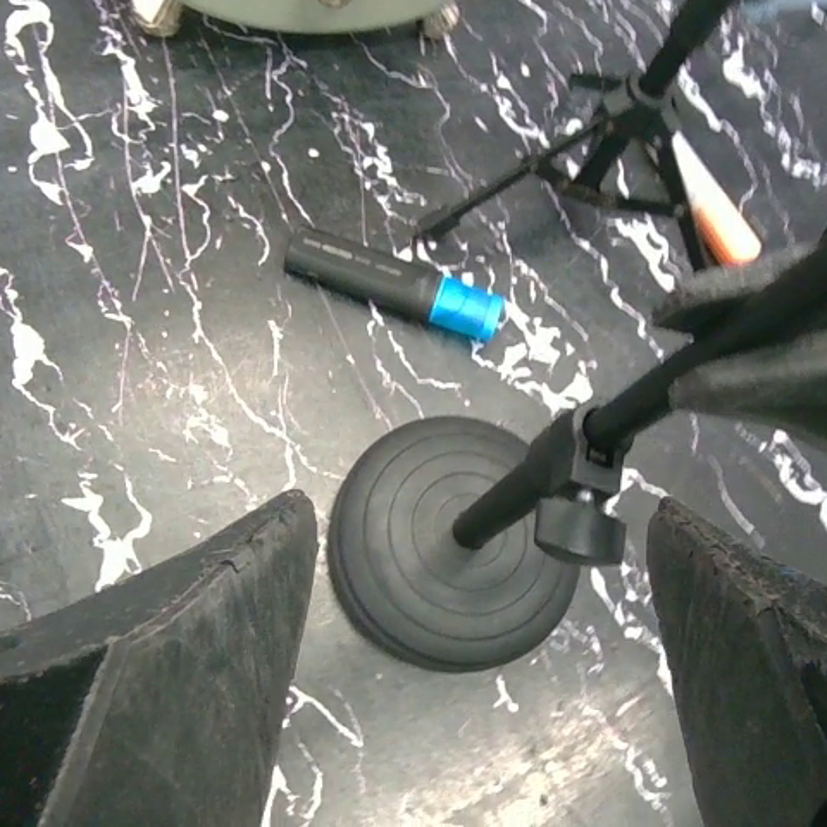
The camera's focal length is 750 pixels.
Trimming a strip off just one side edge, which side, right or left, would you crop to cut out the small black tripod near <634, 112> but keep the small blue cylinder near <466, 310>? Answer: Right.
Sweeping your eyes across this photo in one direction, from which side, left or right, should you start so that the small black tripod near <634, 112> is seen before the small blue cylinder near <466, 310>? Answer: Right.
